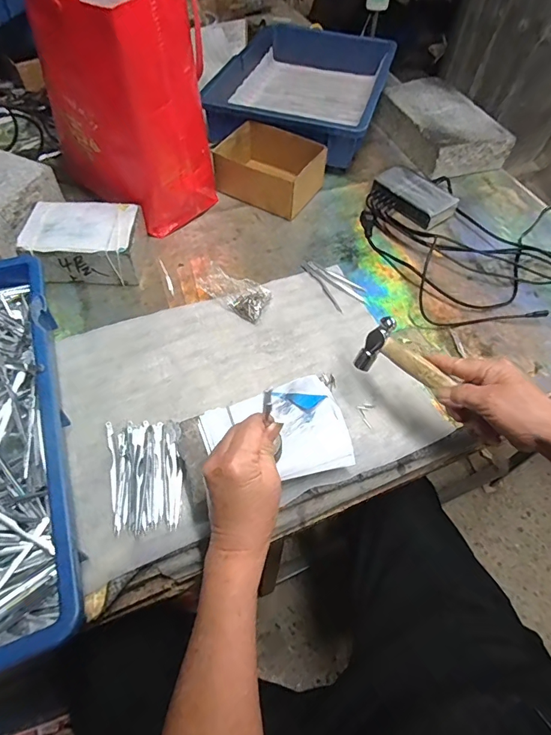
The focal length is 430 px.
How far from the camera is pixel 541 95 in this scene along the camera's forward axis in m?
1.42

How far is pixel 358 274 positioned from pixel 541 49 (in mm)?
1257

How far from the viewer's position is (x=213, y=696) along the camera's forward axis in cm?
27.5

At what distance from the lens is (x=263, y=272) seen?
62.0 centimetres

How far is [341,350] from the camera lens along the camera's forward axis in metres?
0.54

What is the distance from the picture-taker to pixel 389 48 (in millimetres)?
870

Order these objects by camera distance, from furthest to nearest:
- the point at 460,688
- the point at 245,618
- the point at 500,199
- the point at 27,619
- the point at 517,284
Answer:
the point at 500,199
the point at 517,284
the point at 27,619
the point at 245,618
the point at 460,688

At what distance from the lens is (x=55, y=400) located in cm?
41.5

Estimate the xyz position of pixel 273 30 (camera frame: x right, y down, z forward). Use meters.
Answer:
(-0.003, -0.706, 0.901)

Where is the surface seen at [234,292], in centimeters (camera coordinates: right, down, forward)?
(-5.5, -10.0, 57.3)

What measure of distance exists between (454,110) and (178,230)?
550 mm

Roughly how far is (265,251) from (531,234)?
1.382 feet

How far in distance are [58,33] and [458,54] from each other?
55.70 inches

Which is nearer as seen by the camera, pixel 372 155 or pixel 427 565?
pixel 427 565

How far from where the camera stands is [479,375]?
0.38 metres

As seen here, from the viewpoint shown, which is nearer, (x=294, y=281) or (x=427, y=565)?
(x=427, y=565)

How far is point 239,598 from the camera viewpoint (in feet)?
1.00

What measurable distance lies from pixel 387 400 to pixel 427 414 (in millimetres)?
48

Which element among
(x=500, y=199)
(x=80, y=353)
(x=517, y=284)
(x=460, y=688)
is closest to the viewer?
(x=460, y=688)

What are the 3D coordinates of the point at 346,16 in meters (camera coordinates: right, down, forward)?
(0.286, -1.411, 1.729)

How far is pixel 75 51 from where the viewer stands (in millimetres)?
451

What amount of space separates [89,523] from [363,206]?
59.4cm

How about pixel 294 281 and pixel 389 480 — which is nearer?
pixel 389 480
